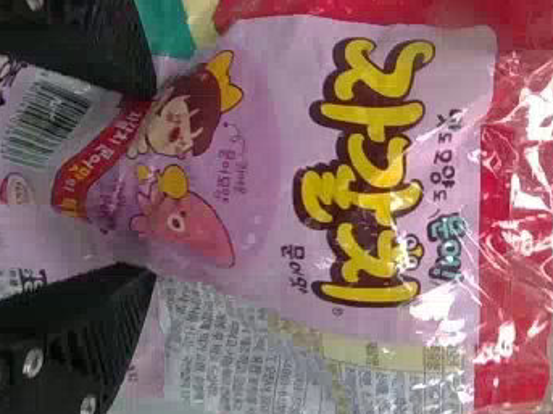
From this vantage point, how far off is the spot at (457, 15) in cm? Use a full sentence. The camera sees the spot at (457, 15) at a depth of 14.9 cm.
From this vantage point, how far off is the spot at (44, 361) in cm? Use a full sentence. The camera sees the spot at (44, 361) at a depth of 13.9 cm.
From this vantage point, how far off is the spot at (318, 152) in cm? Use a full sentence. The camera sees the spot at (318, 152) at a depth of 15.1 cm.
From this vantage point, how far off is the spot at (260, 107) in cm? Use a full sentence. The camera sees the spot at (260, 107) at a depth of 15.9 cm.
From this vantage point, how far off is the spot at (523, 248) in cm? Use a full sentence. The camera sees the spot at (523, 248) at a depth of 15.3 cm.
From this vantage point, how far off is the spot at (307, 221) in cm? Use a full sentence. The camera sees the spot at (307, 221) at a depth of 15.5 cm.
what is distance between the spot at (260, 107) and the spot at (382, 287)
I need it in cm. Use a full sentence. The distance of the spot at (260, 107) from the spot at (382, 287) is about 5.4 cm.
